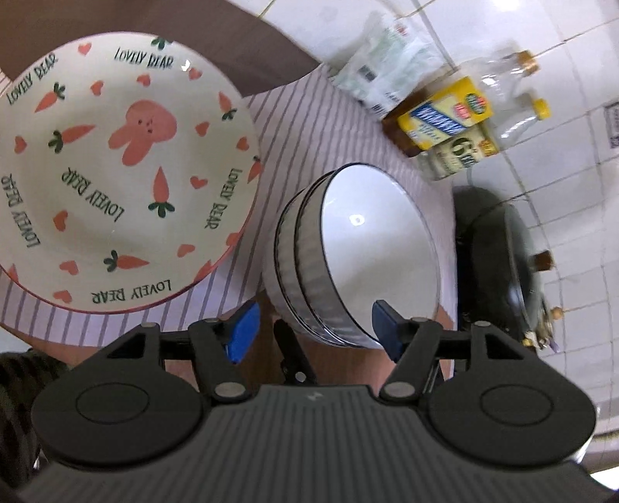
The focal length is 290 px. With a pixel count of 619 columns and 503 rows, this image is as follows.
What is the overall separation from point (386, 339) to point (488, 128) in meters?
0.408

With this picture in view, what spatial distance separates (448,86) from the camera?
32.4 centimetres

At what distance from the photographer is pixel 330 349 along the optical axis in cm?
26.4

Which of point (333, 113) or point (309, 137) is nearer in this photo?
point (309, 137)

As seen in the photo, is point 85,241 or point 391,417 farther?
point 85,241

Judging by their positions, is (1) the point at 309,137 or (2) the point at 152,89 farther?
(1) the point at 309,137

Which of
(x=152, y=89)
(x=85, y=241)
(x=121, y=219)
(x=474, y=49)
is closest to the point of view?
(x=85, y=241)

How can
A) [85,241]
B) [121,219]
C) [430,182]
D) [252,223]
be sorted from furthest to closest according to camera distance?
[430,182] → [252,223] → [121,219] → [85,241]

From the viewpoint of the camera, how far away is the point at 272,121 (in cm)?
28.6

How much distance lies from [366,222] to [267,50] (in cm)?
26.5

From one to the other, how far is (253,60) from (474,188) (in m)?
0.514

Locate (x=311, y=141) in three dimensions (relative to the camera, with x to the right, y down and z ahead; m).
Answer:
(-0.003, -0.114, 0.314)

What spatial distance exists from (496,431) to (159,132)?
23.5cm

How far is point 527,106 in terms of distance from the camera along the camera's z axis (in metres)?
0.328

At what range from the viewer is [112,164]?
0.155 metres

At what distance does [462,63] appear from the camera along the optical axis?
327 millimetres

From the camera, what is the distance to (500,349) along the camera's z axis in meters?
0.075

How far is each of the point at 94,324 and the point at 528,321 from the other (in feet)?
1.962

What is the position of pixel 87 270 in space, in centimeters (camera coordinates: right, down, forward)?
(-12.8, 1.6, 12.7)

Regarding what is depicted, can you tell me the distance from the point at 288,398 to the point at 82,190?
0.578ft

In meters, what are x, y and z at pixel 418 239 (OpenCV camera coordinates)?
(0.081, -0.002, 0.220)

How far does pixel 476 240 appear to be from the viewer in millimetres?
472

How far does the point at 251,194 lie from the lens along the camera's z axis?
18.9 cm
